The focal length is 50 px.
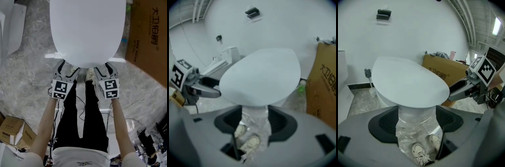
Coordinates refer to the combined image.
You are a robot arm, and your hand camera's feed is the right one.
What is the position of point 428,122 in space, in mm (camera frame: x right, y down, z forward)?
(85, 438, 474)

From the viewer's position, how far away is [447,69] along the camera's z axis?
1.910 feet

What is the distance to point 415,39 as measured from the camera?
0.624 meters

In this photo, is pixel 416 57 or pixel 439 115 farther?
pixel 416 57

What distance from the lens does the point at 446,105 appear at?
2.120ft

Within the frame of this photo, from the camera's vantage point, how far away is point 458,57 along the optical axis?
189.9 centimetres

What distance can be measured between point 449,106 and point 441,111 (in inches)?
28.44

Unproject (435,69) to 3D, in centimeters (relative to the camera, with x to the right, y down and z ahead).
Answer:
(21.8, -22.2, 72.4)

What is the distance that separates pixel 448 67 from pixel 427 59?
411 mm

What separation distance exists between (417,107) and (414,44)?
2.948 ft

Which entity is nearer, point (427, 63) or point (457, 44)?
point (427, 63)

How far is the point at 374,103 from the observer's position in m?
0.424

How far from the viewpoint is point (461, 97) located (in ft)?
0.442

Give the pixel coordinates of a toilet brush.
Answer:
(368, 74)

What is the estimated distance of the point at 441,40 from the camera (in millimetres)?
884

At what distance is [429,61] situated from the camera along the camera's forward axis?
0.792 metres

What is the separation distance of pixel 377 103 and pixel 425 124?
2.028ft

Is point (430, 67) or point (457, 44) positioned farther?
point (457, 44)

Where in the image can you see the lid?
(409, 85)
